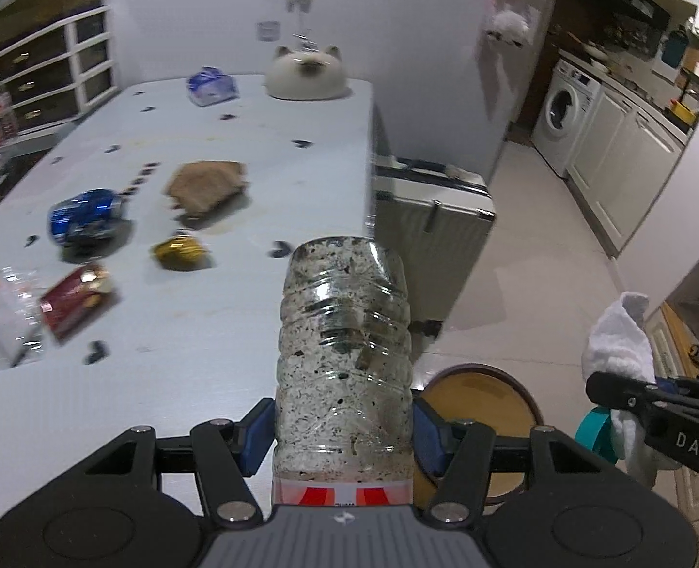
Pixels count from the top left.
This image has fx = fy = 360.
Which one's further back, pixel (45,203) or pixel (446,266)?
pixel (446,266)
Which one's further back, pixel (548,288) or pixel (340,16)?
pixel (548,288)
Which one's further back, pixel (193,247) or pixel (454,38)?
pixel (454,38)
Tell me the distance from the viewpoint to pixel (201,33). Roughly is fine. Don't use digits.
seven hundred thirty-seven millimetres
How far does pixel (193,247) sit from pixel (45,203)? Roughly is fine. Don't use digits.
three hundred seventy-three millimetres
